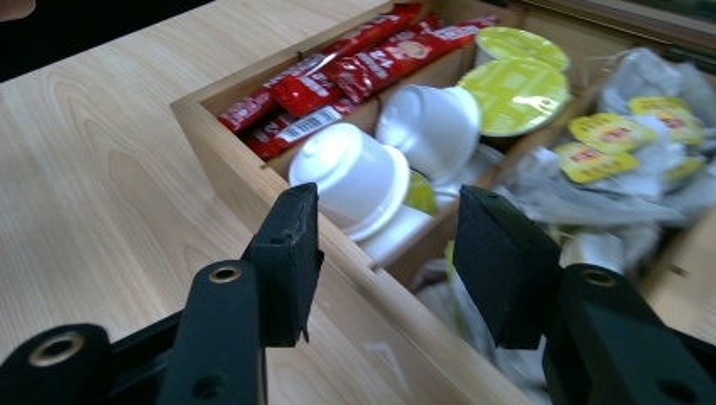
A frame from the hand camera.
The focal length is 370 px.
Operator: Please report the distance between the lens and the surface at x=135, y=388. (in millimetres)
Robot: Somewhere near 60 mm.
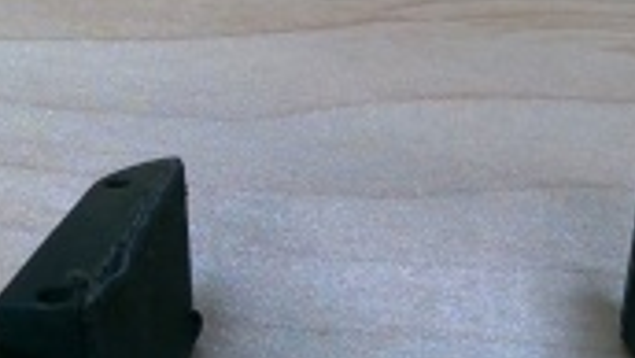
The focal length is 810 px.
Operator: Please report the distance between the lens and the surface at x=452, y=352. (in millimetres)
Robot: Somewhere near 107 mm.
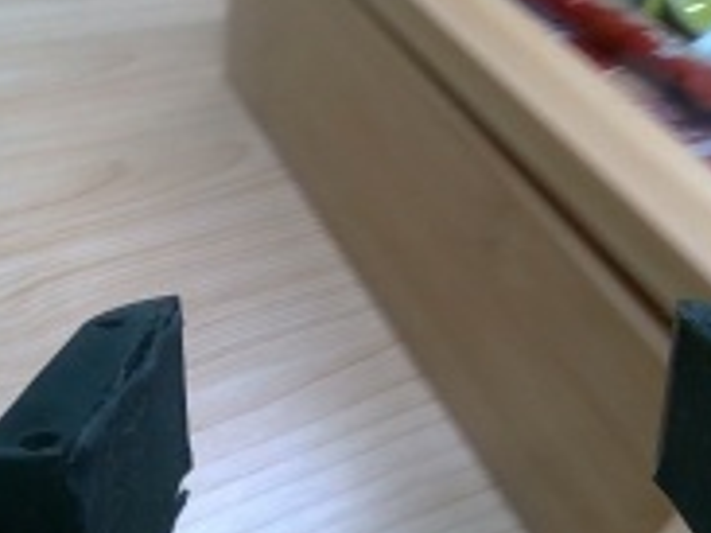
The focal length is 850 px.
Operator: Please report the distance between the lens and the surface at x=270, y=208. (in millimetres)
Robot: Somewhere near 272 mm.
